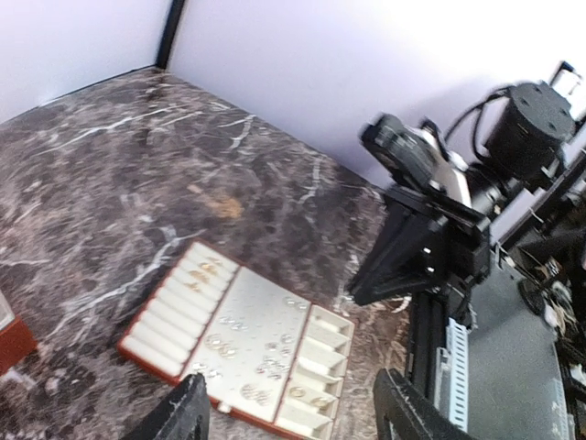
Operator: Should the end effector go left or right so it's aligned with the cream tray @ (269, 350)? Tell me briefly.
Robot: Should be left.
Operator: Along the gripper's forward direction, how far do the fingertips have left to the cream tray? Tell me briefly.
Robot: Looks like 5.9 inches.
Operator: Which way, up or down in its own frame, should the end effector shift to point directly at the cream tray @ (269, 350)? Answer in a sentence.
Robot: Shift down.
